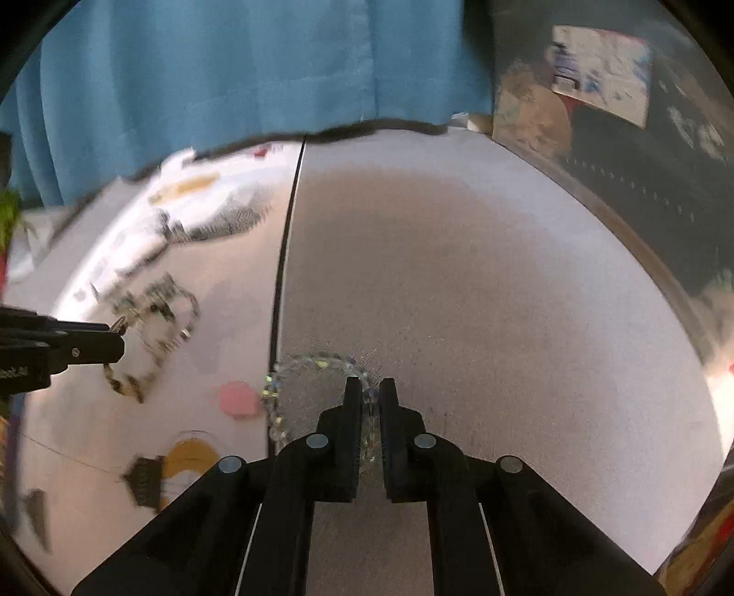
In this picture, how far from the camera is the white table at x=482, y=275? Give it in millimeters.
186 millimeters from the camera.

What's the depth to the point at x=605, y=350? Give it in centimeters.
Approximately 13.9 centimeters.

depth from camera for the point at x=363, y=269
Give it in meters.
The depth is 0.192 meters.

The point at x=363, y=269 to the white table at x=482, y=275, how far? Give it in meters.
~0.084 meters

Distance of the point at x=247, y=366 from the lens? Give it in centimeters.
I'd estimate 14.3 centimeters.

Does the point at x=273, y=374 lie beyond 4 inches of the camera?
Yes

